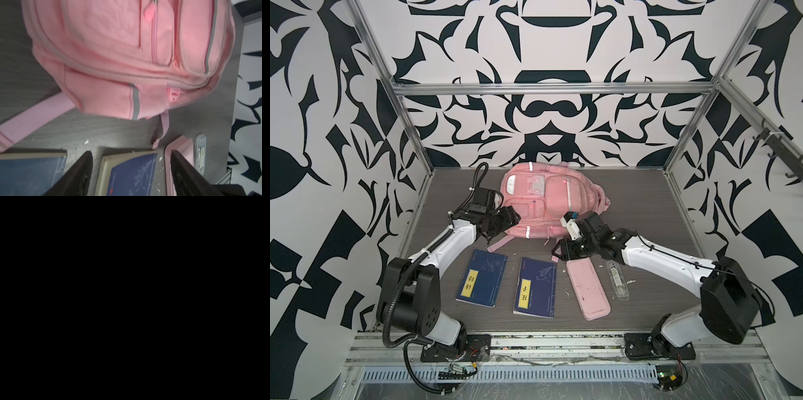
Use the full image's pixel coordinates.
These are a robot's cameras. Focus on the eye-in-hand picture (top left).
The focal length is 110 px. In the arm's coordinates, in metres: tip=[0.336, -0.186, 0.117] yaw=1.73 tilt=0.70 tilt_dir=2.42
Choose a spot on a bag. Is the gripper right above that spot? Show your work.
Bag: at (122, 59)
Where the gripper would land: (94, 126)
Offset right in the image ~ 0.020 m
Offset up in the image ~ 0.090 m
Image right, in the arm's axes = (cos(yaw), sin(yaw)) = (cos(1.73), sin(1.73)) = (-0.159, 0.987)
Image up, in the arm's axes = (-sin(yaw), cos(yaw)) = (-0.987, -0.159)
Move = offset right * image right + offset up * image up = 0.020 * (-0.159, 0.987) + 0.090 * (-0.987, -0.159) = (-0.092, 0.005) m
Goal = tip + move = (0.336, -0.186) + (-0.092, 0.005) = (0.244, -0.181) m
Length of the move = sqrt((-0.092)**2 + 0.005**2) = 0.092 m
Lined up (within 0.02 m)? 0.092 >= 0.02, so no
